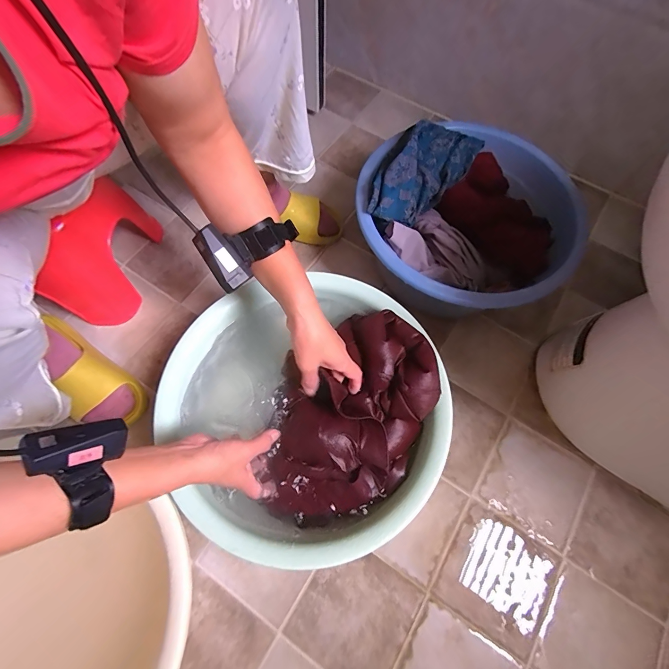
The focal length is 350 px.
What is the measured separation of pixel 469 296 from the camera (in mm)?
504

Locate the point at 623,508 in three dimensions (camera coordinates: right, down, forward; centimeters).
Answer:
(45.3, 27.2, 54.7)

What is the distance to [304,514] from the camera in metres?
0.445

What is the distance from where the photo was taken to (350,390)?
48.3 cm

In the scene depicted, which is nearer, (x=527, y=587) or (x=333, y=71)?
(x=527, y=587)

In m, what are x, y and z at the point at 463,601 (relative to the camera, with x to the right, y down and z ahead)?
(0.179, 0.372, 0.486)

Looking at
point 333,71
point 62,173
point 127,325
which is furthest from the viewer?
point 333,71

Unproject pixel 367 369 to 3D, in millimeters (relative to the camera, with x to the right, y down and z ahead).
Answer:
(46, 49, 488)

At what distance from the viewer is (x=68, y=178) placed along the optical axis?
0.252 meters

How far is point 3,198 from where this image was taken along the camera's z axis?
0.218m

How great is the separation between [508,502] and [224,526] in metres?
0.423

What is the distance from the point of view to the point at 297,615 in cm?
48.3

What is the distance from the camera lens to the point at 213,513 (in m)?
0.421

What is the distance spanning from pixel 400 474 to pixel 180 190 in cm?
70.6

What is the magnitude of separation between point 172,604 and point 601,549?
59.7 centimetres

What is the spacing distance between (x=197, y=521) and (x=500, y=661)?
1.455ft

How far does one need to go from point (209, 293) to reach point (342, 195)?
360mm

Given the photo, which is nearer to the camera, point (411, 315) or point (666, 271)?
point (666, 271)

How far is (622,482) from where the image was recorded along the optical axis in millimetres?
561

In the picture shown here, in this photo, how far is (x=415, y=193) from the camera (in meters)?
0.560

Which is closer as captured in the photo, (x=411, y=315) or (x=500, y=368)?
(x=411, y=315)

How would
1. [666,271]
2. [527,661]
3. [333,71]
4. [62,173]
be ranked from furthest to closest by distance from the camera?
[333,71], [527,661], [666,271], [62,173]

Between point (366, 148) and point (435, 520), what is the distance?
78.8 cm
